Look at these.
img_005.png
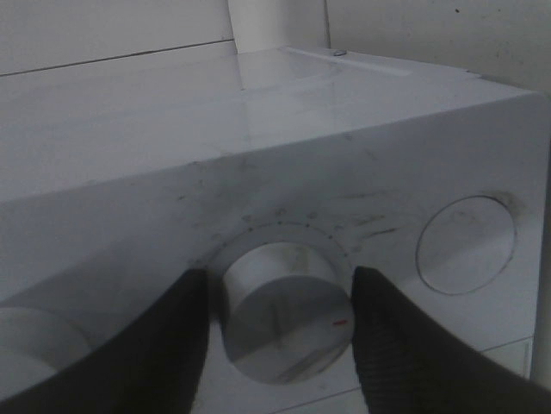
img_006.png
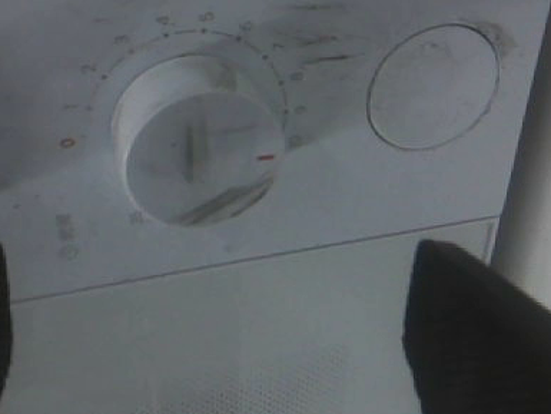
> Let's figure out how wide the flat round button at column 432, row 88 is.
1.4 inches
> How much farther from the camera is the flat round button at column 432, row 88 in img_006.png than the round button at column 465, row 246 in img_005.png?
1.6 inches
